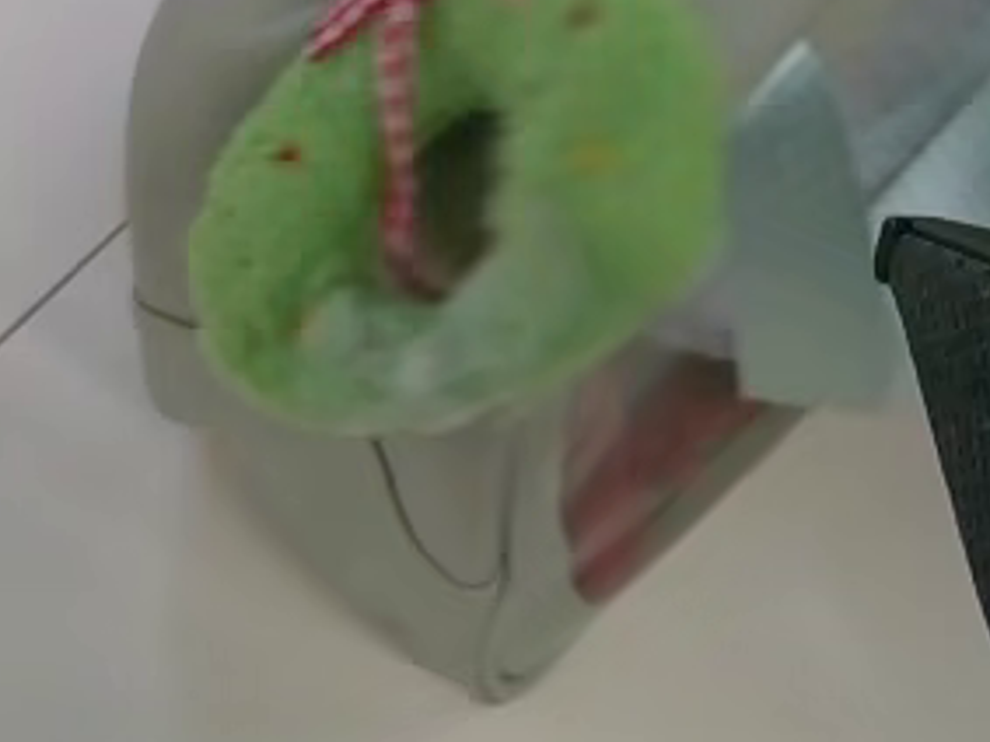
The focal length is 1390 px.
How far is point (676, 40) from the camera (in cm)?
14.9
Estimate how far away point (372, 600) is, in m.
0.27
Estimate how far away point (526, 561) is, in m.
0.23
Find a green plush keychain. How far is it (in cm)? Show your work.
Position in the image: (554, 117)
Endpoints: (301, 65), (633, 327)
Apparent span = √((633 − 301)² + (327 − 65)²) = 423 px
True span ≈ 5.0 cm
Distance = focal length × true span ÷ apparent span = 1390 × 5.0 ÷ 423 = 16.4 cm
